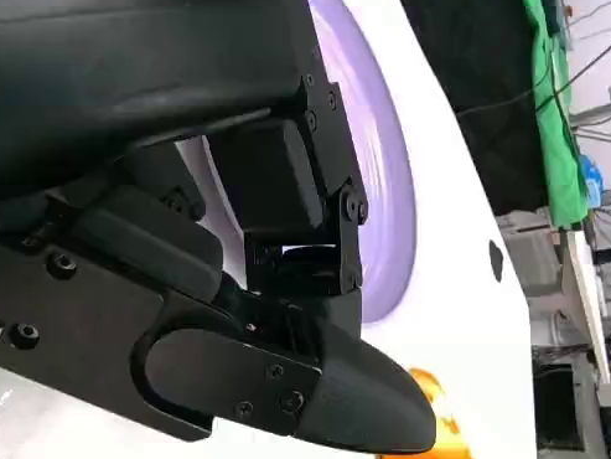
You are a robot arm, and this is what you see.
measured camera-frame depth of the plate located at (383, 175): 0.347 meters
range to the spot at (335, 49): 0.322 meters
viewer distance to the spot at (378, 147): 0.349 meters
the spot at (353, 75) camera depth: 0.339 meters
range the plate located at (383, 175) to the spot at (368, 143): 0.026 meters
